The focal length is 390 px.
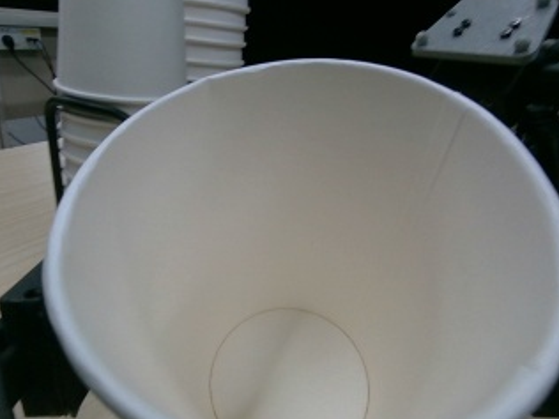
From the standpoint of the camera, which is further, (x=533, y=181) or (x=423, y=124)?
(x=423, y=124)

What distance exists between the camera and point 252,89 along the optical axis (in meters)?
0.099

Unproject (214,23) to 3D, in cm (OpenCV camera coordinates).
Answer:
(-4.9, -14.1, 28.7)

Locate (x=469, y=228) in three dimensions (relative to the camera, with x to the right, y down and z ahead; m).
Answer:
(0.041, 0.004, 0.086)

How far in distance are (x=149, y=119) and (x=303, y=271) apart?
0.263 feet

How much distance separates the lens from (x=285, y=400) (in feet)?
0.430

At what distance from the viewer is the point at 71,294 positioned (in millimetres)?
62

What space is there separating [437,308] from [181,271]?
0.067 metres

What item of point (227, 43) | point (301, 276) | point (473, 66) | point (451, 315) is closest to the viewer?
point (451, 315)

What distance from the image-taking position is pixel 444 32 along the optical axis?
207 millimetres

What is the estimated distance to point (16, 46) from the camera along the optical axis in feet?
4.569

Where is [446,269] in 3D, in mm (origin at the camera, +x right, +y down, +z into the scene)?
(38, 14, 92)

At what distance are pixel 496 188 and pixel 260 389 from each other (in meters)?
0.100

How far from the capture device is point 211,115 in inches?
3.89

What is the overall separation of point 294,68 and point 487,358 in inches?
2.95

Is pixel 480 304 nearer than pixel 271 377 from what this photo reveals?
Yes

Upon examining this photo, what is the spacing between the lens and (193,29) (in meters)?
0.279

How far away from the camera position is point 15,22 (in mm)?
1349

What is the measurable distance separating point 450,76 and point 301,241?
0.138m

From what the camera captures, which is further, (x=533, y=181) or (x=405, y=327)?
(x=405, y=327)

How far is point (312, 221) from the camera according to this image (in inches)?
5.06

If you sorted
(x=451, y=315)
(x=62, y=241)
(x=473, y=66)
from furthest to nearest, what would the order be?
(x=473, y=66) → (x=451, y=315) → (x=62, y=241)

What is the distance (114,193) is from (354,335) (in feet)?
0.329
